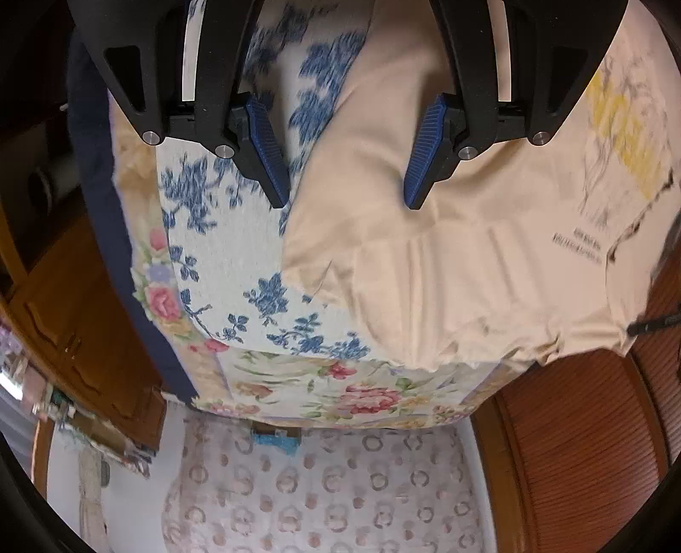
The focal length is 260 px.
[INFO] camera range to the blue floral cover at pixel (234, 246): 15 cm
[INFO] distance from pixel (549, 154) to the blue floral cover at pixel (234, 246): 20 cm
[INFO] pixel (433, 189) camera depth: 12 cm
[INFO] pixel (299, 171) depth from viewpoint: 12 cm
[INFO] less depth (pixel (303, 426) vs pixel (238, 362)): pixel (238, 362)
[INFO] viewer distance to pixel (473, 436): 172 cm
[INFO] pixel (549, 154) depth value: 11 cm
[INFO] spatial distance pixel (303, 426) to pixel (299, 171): 131 cm
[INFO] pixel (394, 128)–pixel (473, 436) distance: 243 cm
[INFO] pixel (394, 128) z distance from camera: 10 cm
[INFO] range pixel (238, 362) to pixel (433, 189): 78 cm
